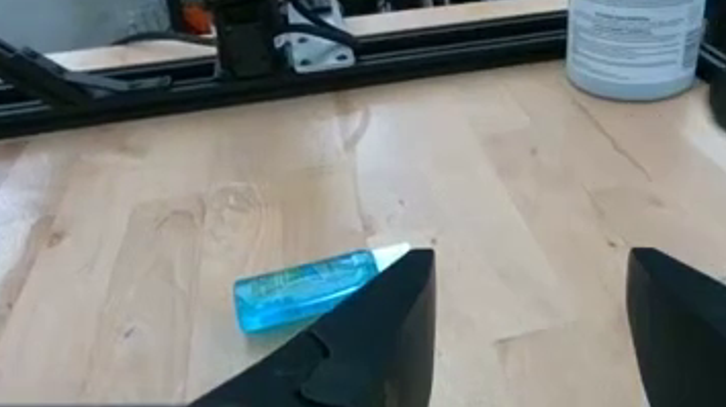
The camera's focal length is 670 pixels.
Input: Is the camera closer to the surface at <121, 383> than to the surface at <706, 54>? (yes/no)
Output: Yes
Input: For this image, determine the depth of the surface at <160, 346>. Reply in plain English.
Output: It's about 13.6 inches away.
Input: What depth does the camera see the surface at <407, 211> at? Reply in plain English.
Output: 16.1 inches, roughly.
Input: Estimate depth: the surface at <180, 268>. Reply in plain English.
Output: I'd say 15.5 inches.
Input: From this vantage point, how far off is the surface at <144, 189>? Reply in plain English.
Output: Depth: 18.5 inches.
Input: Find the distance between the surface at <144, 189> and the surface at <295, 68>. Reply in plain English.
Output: Roughly 6.5 inches in a straight line.
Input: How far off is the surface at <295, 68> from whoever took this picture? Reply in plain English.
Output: 22.2 inches.
